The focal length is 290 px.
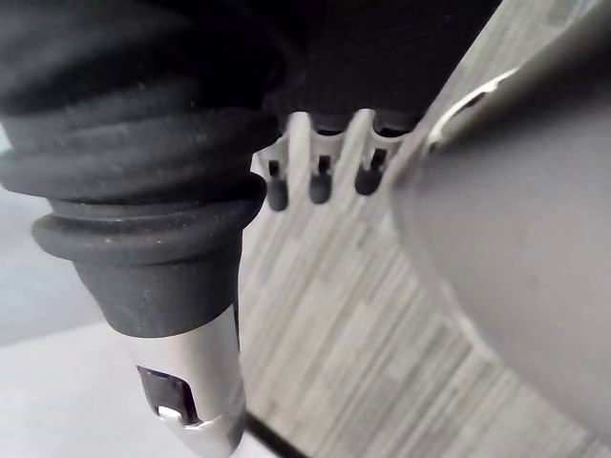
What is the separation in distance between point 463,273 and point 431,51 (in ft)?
0.706

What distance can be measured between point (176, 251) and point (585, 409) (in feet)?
0.568

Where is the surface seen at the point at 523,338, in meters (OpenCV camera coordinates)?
(0.166, 0.072, 0.211)

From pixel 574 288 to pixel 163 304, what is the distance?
0.208m

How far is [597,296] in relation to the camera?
13.6cm

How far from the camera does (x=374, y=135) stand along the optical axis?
0.436 ft

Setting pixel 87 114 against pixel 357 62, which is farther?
pixel 357 62

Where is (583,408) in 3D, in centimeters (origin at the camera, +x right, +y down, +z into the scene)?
(12.2, 7.1, 11.9)

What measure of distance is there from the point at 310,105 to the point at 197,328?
6.9 cm

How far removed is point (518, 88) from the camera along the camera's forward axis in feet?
0.642

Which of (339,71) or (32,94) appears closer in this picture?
(32,94)

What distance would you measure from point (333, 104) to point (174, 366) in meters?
0.083

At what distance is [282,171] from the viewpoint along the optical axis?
0.492ft

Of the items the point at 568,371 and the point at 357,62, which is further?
the point at 568,371

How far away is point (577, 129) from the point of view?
138mm

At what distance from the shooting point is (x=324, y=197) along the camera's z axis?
165 mm

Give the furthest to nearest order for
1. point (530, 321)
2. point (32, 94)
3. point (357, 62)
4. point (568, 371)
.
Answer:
point (530, 321) → point (568, 371) → point (357, 62) → point (32, 94)

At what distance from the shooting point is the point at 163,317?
6.2 cm

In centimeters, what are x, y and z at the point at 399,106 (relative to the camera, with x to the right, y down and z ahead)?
(3.1, -4.0, 8.7)

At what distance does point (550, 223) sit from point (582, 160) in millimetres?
48

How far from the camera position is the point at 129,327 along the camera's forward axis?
0.064 metres

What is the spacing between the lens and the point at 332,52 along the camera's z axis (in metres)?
0.065

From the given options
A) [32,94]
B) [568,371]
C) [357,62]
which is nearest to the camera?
[32,94]
